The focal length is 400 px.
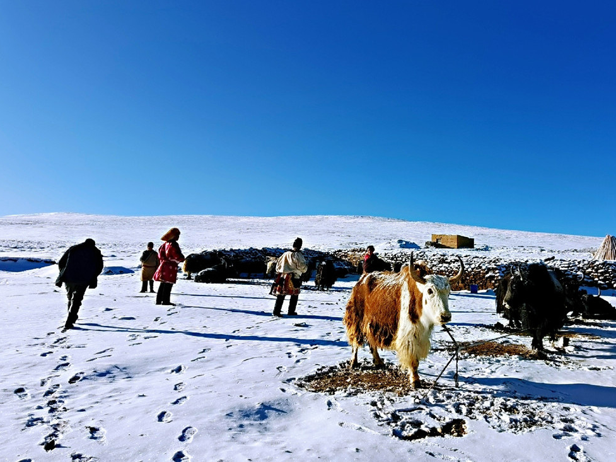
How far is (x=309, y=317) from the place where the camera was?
1092 cm

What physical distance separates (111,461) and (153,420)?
2.65ft

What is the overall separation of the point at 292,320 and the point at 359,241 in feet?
115

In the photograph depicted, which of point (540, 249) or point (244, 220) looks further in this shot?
point (244, 220)

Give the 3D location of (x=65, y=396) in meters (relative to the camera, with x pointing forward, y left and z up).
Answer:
(4.67, 2.83, -1.92)

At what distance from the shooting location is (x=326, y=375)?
5.66 meters

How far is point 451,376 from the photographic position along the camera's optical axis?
5621 mm

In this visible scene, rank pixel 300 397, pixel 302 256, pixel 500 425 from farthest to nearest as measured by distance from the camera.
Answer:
pixel 302 256, pixel 300 397, pixel 500 425

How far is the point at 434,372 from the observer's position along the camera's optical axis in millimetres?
5878

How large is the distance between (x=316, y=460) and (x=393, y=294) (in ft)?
9.45

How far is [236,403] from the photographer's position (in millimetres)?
4496

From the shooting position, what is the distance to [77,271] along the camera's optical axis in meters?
8.99

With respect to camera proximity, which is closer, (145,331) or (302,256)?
(145,331)

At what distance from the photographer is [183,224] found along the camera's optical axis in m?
66.2

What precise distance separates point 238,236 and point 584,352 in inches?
1823

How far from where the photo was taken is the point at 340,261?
2884 cm

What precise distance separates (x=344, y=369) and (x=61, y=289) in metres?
13.2

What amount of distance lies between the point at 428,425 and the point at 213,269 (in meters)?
18.2

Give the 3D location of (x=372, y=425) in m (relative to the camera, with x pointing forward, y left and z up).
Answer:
(3.96, -0.64, -1.92)

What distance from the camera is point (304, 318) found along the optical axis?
10.7 m

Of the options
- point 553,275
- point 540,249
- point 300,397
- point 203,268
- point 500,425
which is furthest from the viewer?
point 540,249

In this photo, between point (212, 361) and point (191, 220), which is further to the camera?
point (191, 220)

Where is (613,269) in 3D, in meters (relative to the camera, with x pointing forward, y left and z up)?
(20.09, -15.20, -1.92)
